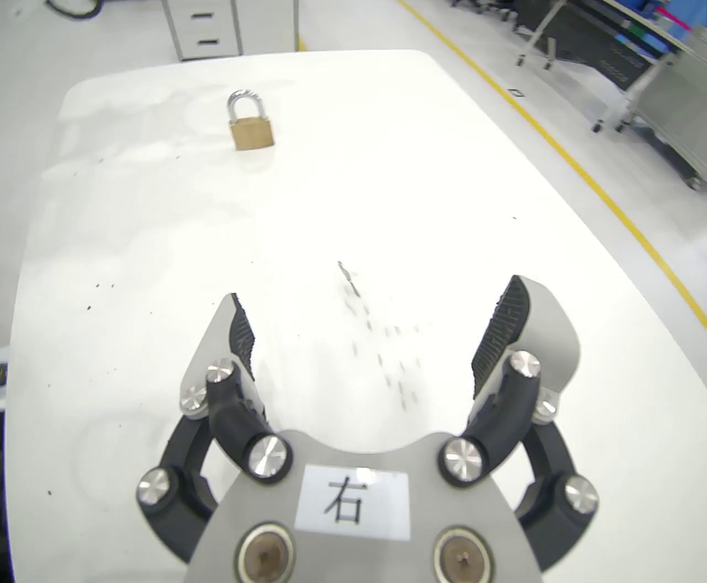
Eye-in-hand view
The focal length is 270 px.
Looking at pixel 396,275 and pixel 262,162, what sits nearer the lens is pixel 396,275.
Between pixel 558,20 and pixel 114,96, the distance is 3.340 m.
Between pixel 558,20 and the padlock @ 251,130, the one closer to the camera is the padlock @ 251,130.
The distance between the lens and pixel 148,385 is 0.194 m.
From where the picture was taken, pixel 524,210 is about 0.290 m away.
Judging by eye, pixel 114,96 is 0.361 m from the camera.
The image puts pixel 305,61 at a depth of 0.418 m.
